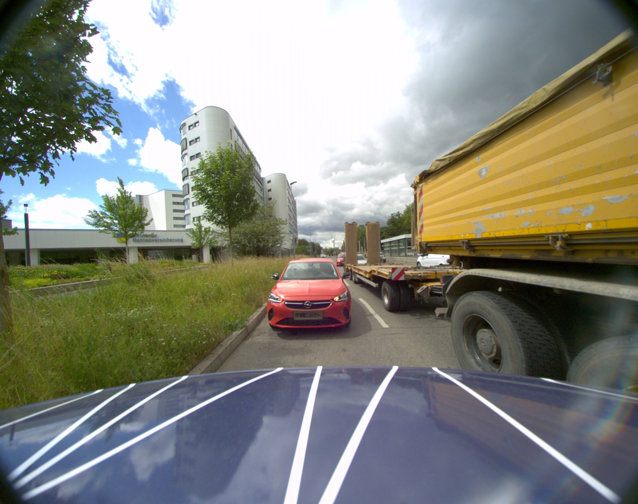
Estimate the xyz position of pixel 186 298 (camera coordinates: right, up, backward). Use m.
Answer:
(-3.57, -1.17, -5.97)

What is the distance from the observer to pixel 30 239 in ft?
91.0

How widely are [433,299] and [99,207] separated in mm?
20753

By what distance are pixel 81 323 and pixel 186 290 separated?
217cm

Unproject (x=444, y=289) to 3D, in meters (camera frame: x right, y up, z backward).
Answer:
(1.66, -0.46, -2.98)

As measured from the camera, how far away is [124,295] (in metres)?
5.18

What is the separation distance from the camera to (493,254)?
2082 mm

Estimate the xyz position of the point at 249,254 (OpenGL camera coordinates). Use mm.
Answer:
(-6874, -20, -21771)

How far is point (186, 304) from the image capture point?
5.61 metres

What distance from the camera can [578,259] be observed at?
1.35 meters

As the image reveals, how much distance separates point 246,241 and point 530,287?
19.1 m

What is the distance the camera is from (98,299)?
6028 mm

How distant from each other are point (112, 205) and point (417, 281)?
64.5 ft

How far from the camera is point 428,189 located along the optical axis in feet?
10.3

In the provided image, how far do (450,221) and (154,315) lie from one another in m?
5.29

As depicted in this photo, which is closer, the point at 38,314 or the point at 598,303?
the point at 598,303

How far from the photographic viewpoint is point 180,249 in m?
42.6

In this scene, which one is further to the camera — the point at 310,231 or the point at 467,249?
the point at 310,231

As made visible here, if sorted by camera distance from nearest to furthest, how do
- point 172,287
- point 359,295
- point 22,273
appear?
point 172,287 → point 359,295 → point 22,273

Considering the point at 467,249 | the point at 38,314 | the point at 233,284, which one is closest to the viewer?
the point at 467,249

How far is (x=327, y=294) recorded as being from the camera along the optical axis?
4.45 metres

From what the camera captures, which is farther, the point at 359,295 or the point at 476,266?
the point at 359,295

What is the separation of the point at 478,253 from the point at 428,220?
101 centimetres
